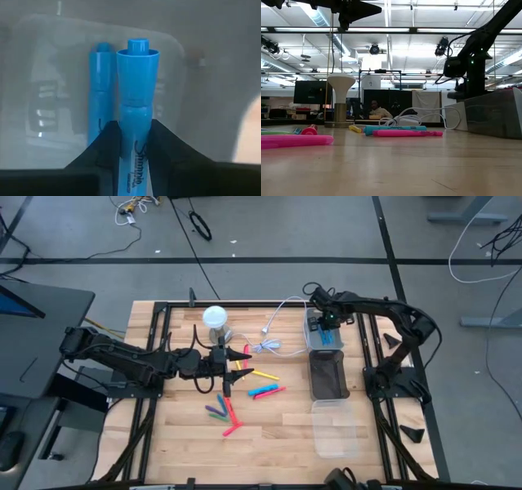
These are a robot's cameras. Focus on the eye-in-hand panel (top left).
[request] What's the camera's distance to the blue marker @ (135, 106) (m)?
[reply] 0.088 m
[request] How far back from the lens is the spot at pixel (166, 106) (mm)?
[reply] 138 mm
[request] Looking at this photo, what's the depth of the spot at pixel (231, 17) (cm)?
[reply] 7.8 cm
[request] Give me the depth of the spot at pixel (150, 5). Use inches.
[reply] 3.5 in
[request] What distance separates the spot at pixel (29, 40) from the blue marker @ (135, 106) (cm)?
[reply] 8.4 cm
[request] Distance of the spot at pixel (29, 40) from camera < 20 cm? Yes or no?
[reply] yes
